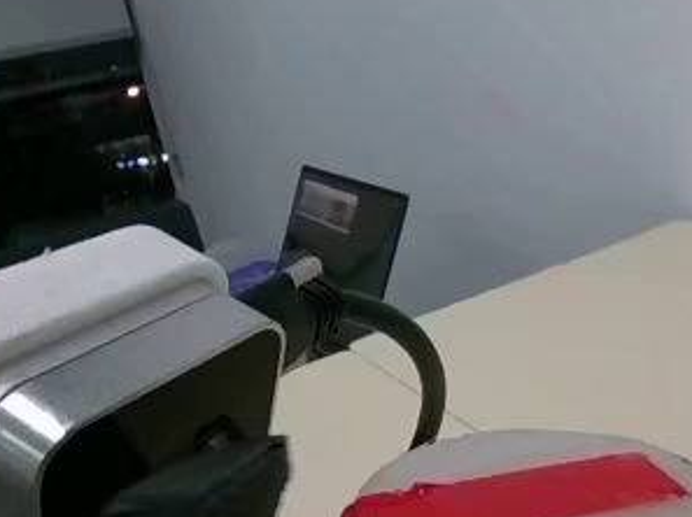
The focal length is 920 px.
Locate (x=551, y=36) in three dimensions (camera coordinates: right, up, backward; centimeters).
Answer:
(19.7, 21.1, -87.1)

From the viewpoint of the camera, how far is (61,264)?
4.85 inches

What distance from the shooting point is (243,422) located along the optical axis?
12.6 cm

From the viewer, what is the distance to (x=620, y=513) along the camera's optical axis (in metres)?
0.081

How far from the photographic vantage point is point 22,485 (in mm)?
104

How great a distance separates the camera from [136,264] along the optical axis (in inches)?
4.92

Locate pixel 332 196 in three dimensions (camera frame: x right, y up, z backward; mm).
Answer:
(-9, 55, -862)

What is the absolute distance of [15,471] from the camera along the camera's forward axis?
10.4 cm

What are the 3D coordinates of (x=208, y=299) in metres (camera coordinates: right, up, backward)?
(-0.018, -0.006, -0.125)

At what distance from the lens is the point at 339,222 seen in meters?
0.856

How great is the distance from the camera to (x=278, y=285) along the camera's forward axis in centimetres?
14.8

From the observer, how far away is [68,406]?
10.7 cm
